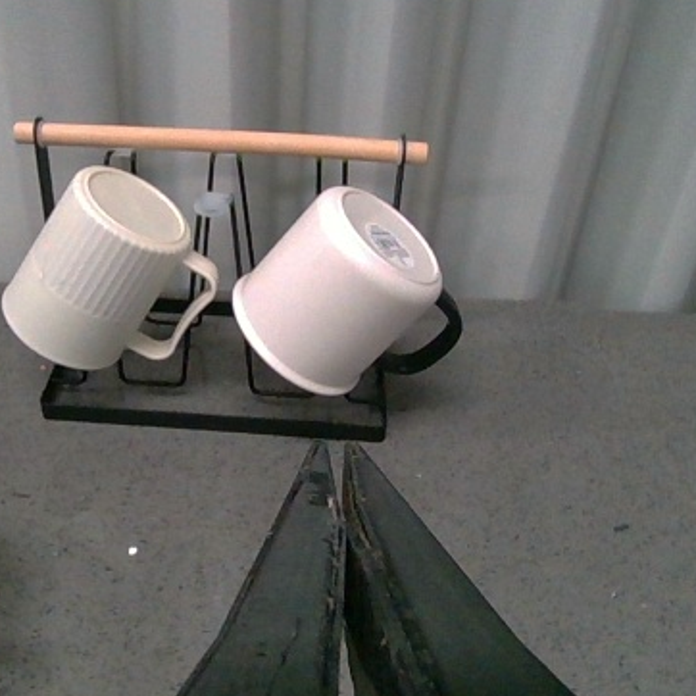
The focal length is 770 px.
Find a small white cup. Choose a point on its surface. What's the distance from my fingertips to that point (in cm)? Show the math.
Where the fingertips would meet: pixel (313, 460), depth ≈ 10.0 cm
Small white cup: pixel (348, 279), depth ≈ 40.0 cm
Forward = object depth - fingertip depth = 40.0 - 10.0 = 30.0 cm
Right of the fingertips ≈ 4.2 cm
Down from the fingertips ≈ -2.7 cm
Distance = sqrt(forward^2 + right^2 + down^2) = sqrt(30.0^2 + 4.2^2 + (-2.7)^2) = 30.4 cm
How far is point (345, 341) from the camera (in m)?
0.42
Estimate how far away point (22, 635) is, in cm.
37.5
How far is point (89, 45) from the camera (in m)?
0.56
